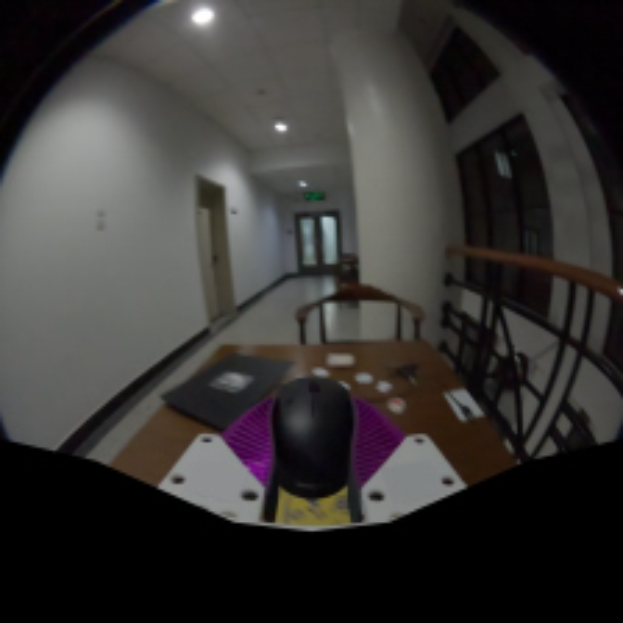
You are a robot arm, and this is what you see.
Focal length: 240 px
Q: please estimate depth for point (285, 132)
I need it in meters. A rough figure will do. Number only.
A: 3.4
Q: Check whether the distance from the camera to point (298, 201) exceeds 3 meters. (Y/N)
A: Y
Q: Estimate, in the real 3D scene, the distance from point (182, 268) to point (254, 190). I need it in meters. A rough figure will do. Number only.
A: 3.0
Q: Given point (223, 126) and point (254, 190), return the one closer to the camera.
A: point (223, 126)
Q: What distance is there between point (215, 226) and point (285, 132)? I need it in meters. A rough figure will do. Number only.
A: 2.1
